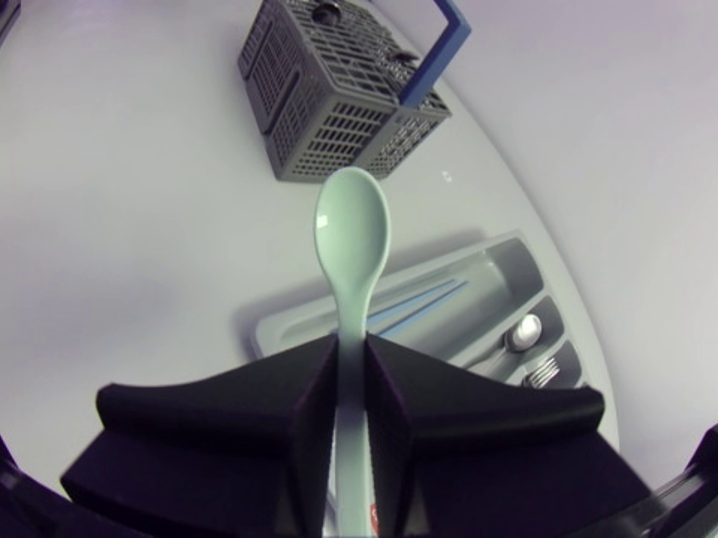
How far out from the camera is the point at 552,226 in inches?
24.54

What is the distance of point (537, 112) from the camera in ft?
1.895

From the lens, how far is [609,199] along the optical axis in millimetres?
514

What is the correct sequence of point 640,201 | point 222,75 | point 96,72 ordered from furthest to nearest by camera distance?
point 640,201 > point 222,75 > point 96,72

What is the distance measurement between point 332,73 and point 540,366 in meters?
0.399

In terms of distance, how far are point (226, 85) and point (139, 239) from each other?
0.728ft

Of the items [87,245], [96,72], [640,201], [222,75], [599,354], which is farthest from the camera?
[599,354]

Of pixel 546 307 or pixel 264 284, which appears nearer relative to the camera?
pixel 264 284

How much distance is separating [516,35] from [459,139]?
1.001 feet

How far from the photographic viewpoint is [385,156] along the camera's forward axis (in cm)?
32.9

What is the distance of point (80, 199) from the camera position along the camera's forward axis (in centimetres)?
19.8

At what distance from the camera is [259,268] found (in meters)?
0.264

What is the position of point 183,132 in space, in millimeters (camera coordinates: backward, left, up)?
(-276, 169, 129)

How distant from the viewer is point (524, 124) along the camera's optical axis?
610mm

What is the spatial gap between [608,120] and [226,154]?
0.646m

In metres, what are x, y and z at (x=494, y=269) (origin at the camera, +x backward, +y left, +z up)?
(-0.434, -0.182, -0.002)

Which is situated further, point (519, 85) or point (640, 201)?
point (519, 85)

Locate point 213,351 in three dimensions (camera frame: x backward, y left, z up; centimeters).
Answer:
(-21.7, 10.1, -5.9)

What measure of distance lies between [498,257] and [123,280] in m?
0.420

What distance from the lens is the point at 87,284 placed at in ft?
0.599

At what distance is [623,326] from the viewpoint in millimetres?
537

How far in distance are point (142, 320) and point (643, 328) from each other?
2.577 ft

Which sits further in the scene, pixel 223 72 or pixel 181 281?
pixel 223 72
